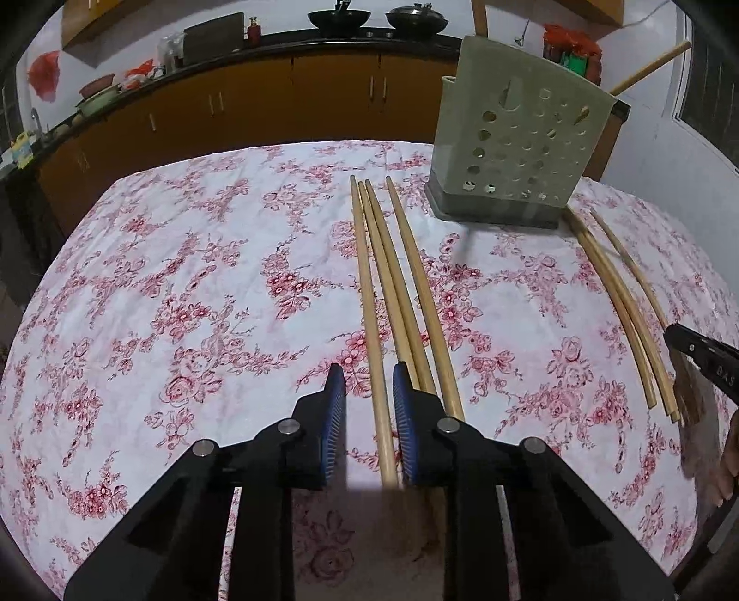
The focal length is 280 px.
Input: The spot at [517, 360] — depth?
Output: About 13.9 centimeters.
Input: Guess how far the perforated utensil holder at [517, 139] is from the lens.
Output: About 15.6 centimeters.
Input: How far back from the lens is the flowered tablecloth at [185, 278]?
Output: About 16.4 centimeters.
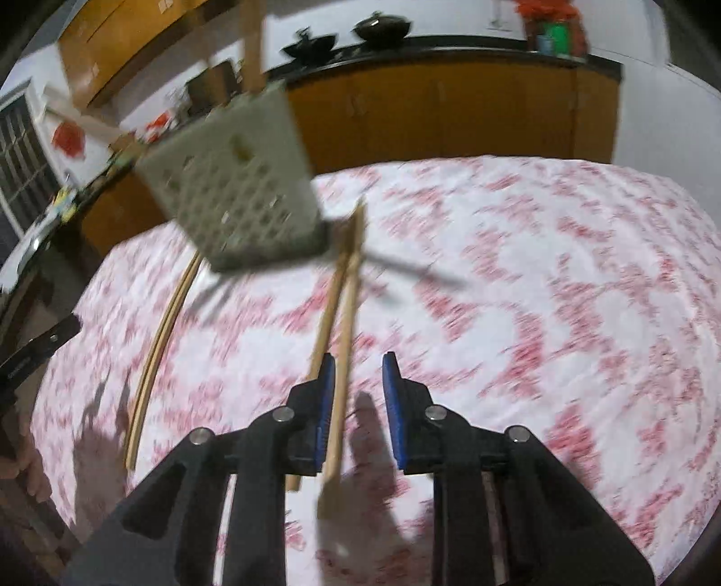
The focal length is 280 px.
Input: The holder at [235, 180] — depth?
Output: About 17.9 centimeters.
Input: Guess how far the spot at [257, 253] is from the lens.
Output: About 23.7 centimeters.
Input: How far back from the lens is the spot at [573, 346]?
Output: About 13.1 centimeters.
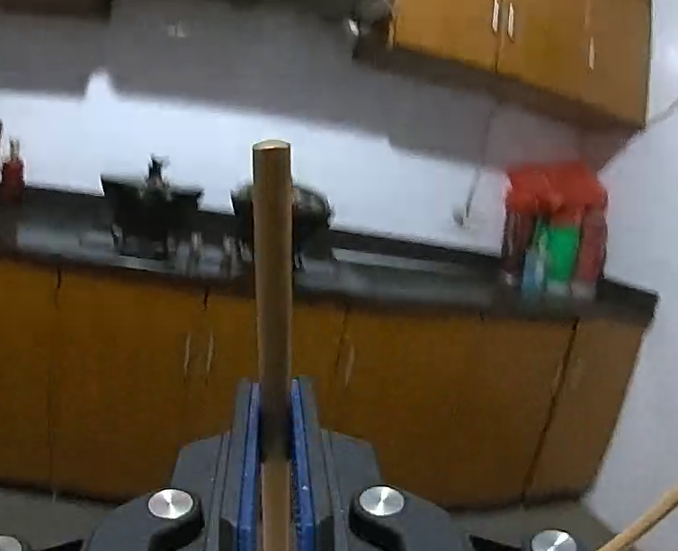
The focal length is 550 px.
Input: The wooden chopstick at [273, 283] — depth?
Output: About 9.3 centimeters.
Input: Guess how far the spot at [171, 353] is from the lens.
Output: About 137.5 centimeters.
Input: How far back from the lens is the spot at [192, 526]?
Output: About 7.4 centimeters.
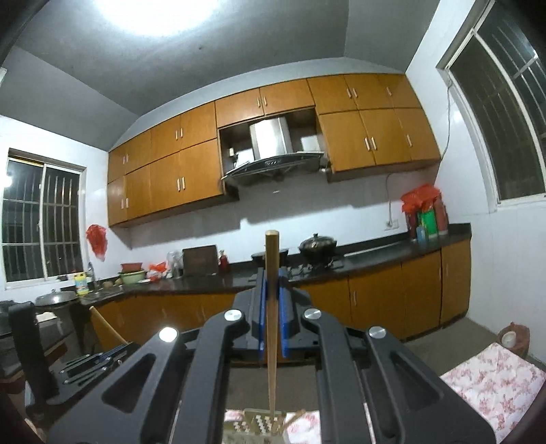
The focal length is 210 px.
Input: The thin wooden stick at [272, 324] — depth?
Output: About 11.4 centimeters.
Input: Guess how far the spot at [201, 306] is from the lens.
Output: About 150.2 centimeters.
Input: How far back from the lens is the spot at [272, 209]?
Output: About 201.9 centimeters.
